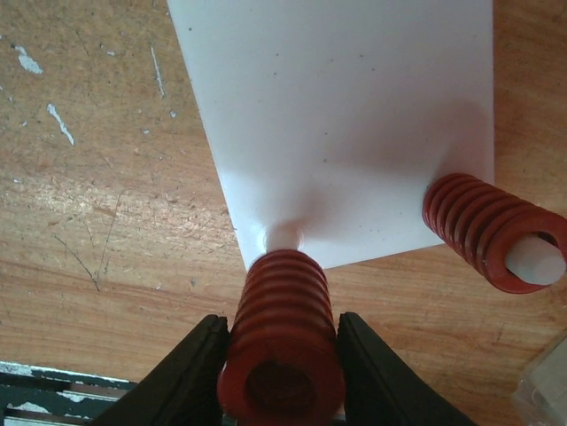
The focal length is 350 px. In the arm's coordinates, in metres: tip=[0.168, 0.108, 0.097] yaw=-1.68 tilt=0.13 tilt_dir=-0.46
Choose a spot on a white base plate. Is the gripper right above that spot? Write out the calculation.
White base plate: pixel (337, 106)
Going straight down, the gripper lands at: (283, 330)
Error right in the picture ≈ 0.025 m
Error up in the picture ≈ 0.056 m
Picture right, in the arm's axes = (cos(yaw), sin(yaw)) = (cos(-1.68), sin(-1.68)) = (-0.109, -0.994)
Picture up, in the arm's axes = (-sin(yaw), cos(yaw)) = (0.994, -0.109)
Move = error right * picture right + error up * picture up = 0.025 * (-0.109, -0.994) + 0.056 * (0.994, -0.109) = (0.053, -0.031) m
Goal = tip + move = (0.168, 0.108) + (0.053, -0.031) = (0.221, 0.077) m
Length of the move = sqrt(0.053^2 + (-0.031)^2) = 0.061 m
Lined up (within 0.02 m)? 0.061 >= 0.02, so no
